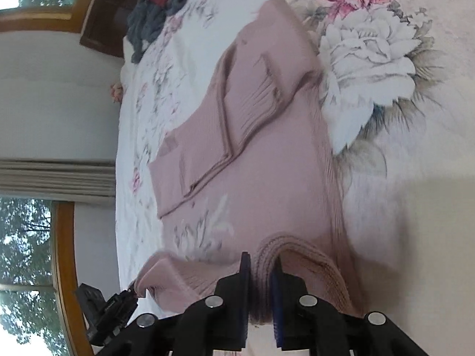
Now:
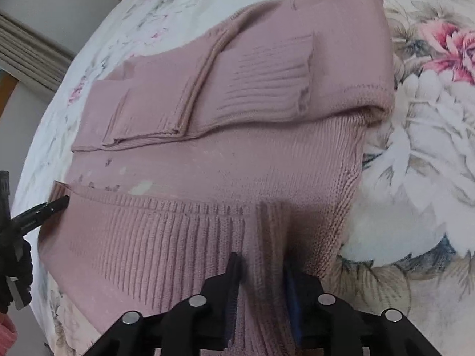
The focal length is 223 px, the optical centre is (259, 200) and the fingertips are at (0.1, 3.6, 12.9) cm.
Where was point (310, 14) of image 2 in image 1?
[255, 41]
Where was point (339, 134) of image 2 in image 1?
[301, 100]
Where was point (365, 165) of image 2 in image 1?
[322, 104]
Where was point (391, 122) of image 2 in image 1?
[326, 73]
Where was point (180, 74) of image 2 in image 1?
[209, 122]
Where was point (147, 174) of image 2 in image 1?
[222, 192]
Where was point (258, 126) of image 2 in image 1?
[266, 124]
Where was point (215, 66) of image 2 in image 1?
[226, 106]
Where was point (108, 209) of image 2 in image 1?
[206, 232]
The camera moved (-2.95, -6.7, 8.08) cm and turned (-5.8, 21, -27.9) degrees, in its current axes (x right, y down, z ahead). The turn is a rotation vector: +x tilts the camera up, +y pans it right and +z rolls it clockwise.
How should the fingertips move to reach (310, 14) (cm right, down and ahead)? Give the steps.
Same point in image 1: (255, 41)
Lens distortion: too large to triangulate
Depth ≈ 15.7 cm
Right of the camera ≈ 5.1 cm
Down from the camera ≈ -18.3 cm
From the fingertips = (right, down, depth) − fingertips = (5.1, -18.3, 15.7) − (0.1, 3.6, 12.9) = (5.0, -21.9, 2.8) cm
Is that point where the fingertips would close? no
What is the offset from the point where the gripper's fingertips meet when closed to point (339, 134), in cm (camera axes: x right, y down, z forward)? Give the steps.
Same point in image 1: (301, 100)
Lens distortion: too large to triangulate
Depth ≈ 12.0 cm
Right of the camera ≈ 4.7 cm
Down from the camera ≈ -3.9 cm
From the fingertips = (right, down, depth) − fingertips = (4.7, -3.9, 12.0) − (0.1, 3.6, 12.9) = (4.6, -7.5, -0.9) cm
Is that point where the fingertips would close? no
